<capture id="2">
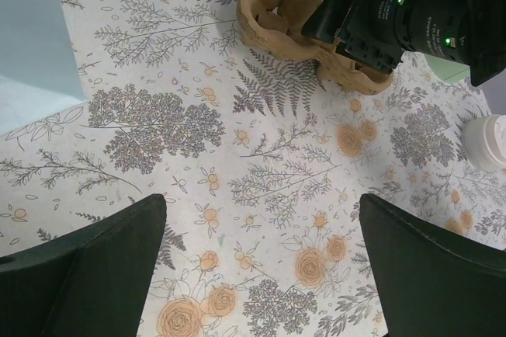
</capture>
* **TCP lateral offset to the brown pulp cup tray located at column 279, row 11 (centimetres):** right 1.6
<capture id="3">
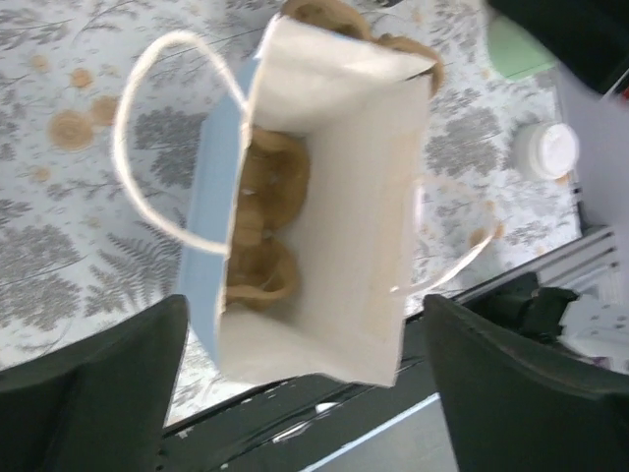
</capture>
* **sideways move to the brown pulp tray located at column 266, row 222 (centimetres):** left 5.1
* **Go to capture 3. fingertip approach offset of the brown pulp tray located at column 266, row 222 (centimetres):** 24.5
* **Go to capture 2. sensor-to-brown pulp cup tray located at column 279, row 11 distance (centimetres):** 41.4
